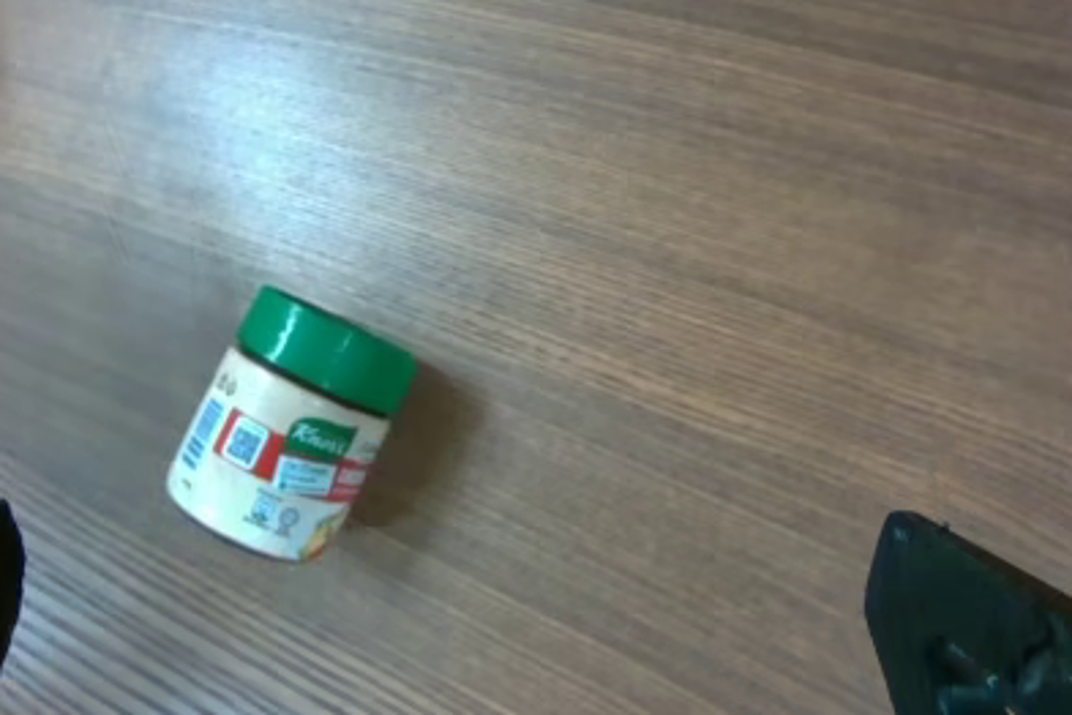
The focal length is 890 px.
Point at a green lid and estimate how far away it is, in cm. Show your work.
Pixel: (298, 339)
Opposite edges: (250, 314), (404, 391)
Apparent span = sqrt((404 - 250)**2 + (391 - 314)**2) = 172 px
Real span ~ 6.1 cm
Distance from the camera = focal length * real span / apparent span = 890 * 6.1 / 172 = 31.6 cm
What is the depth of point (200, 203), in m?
0.413
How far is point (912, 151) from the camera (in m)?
0.322
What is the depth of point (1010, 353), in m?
0.295
